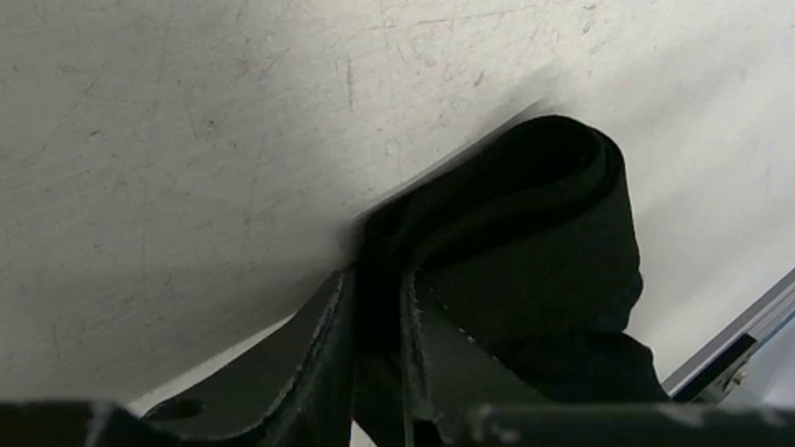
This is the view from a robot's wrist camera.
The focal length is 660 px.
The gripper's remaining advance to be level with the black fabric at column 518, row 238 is 0.4 in.
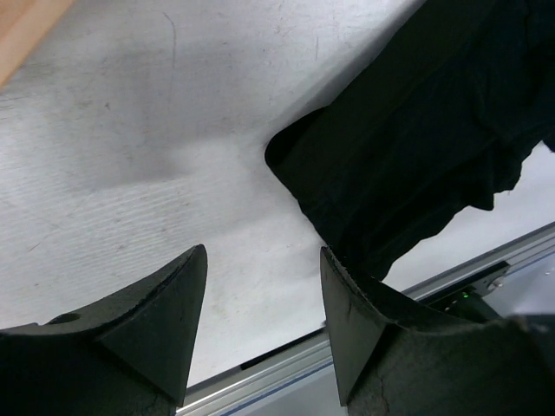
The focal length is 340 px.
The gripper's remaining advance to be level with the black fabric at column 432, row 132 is 4.0 in.
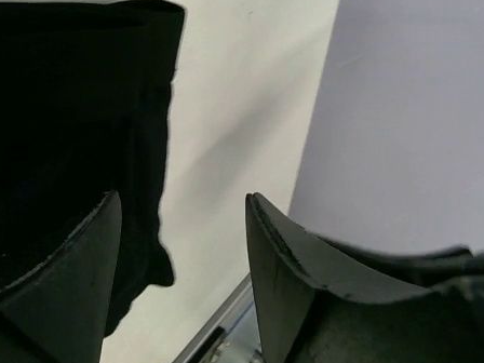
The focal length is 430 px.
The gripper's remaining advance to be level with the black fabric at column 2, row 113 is 0.9 in.
